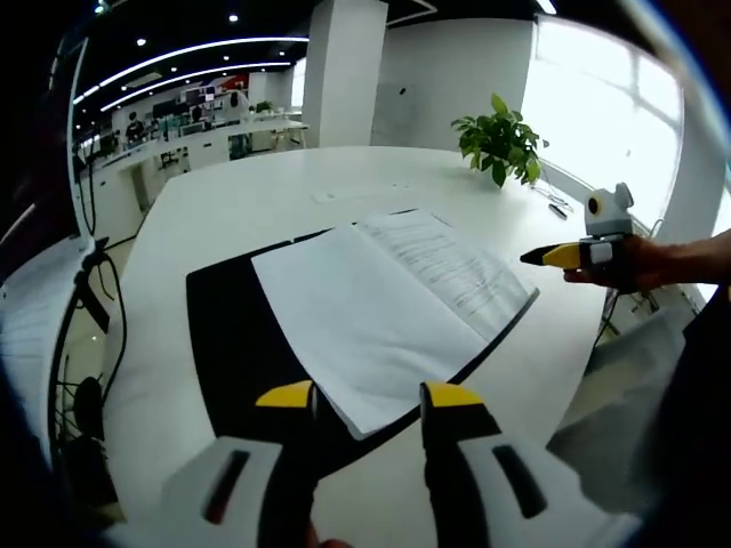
Q1. What depth does the camera see the blank page at pixel [355, 309] at?
A1. 0.282 m

Q2. What depth does the camera see the spot at [369, 163] at?
A2. 0.816 m

Q3. What depth does the camera see the potted plant at pixel [497, 137] at?
A3. 0.709 m

Q4. What depth does the camera see the spot at [187, 226] at?
A4. 0.401 m

Q5. What depth does the camera see the spot at [329, 151] at?
A5. 0.941 m

Q6. What depth does the camera see the spot at [374, 162] at?
A6. 0.844 m

